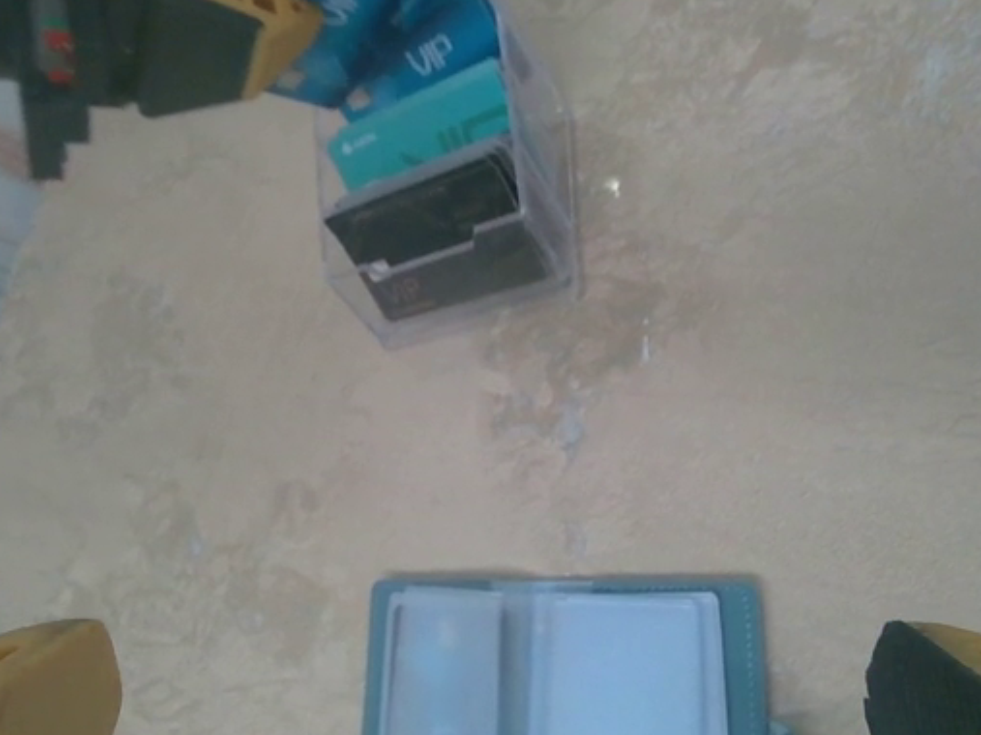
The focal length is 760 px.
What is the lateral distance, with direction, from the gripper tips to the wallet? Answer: 20 mm to the right
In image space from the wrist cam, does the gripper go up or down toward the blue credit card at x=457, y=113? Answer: Up
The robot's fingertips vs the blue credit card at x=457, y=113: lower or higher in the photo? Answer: Lower
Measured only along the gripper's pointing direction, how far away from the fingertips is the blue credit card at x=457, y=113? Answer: 262 mm
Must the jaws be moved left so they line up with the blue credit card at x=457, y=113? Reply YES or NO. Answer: YES
